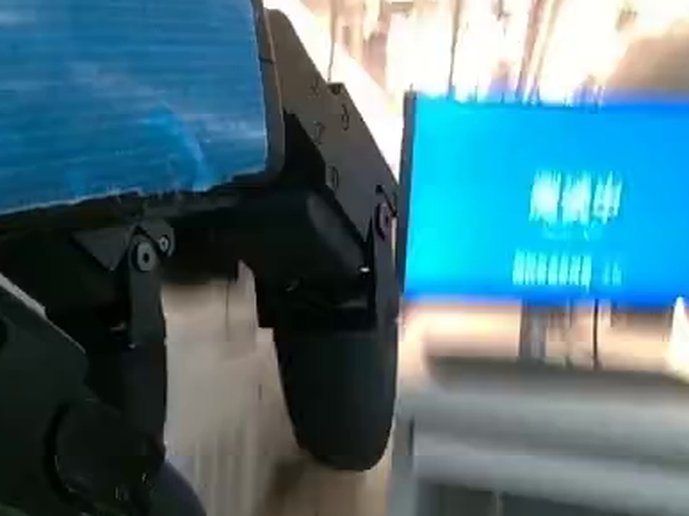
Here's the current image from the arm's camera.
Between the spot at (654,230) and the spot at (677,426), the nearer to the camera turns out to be the spot at (677,426).
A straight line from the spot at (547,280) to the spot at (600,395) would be 22.5 centimetres long.
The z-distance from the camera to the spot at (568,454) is 96.5 centimetres.
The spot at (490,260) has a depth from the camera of 114.3 centimetres.
